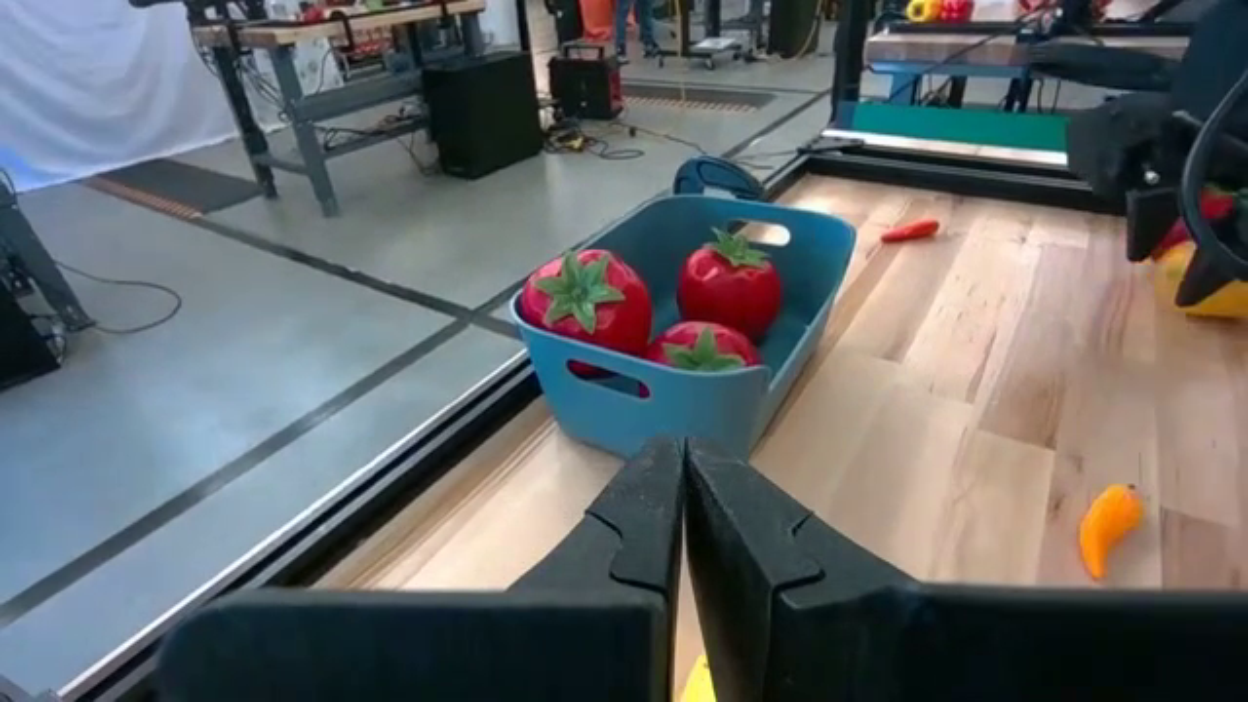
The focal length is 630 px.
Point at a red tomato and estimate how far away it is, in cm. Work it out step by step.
Pixel: (730, 291)
Edges: (684, 268), (781, 297)
Size in the image = √((781 − 684)² + (297 − 268)²) = 101 px
Physical size ≈ 6.5 cm
Distance from the camera = focal length × physical size ÷ size in the image = 630 × 6.5 ÷ 101 = 40.5 cm
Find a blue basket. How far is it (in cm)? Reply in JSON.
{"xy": [708, 406], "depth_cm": 28.3}
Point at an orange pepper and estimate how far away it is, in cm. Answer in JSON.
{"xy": [1116, 513], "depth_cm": 28.4}
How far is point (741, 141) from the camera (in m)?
3.991
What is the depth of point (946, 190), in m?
0.654
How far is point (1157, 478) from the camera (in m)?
0.313
